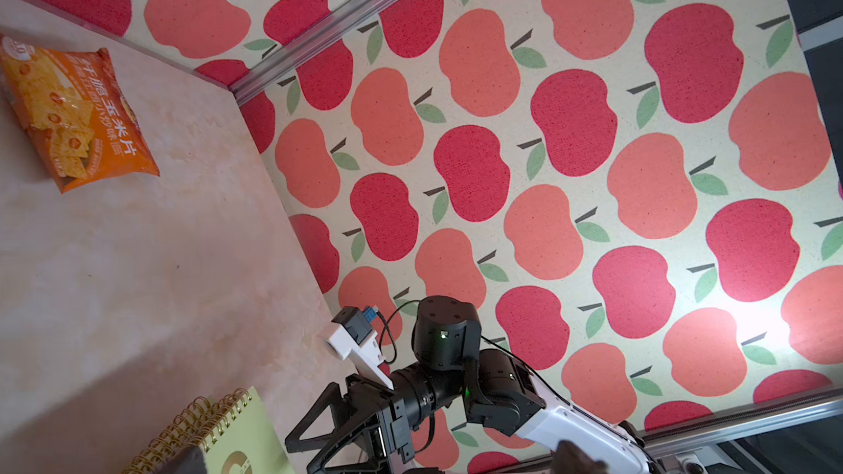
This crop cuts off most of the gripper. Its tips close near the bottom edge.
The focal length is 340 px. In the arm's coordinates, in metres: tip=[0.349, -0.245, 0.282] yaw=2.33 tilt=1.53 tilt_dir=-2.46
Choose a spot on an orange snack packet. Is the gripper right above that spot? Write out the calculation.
Orange snack packet: pixel (78, 120)
Spot straight below the gripper: below the image
Error right in the image: about -0.159 m
Error up in the image: about 0.277 m
Image right, in the arm's axes = (cos(yaw), sin(yaw)) = (cos(2.33), sin(2.33)) = (-0.688, 0.725)
Image up, in the arm's axes = (-sin(yaw), cos(yaw)) = (-0.725, -0.688)
Move = error right * image right + error up * image up = -0.159 * (-0.688, 0.725) + 0.277 * (-0.725, -0.688) = (-0.091, -0.306) m
Goal = tip + move = (0.349, -0.245) + (-0.091, -0.306) = (0.258, -0.551) m
Length of the move = sqrt((-0.091)^2 + (-0.306)^2) = 0.319 m
Lined up (within 0.02 m)? 0.319 >= 0.02, so no
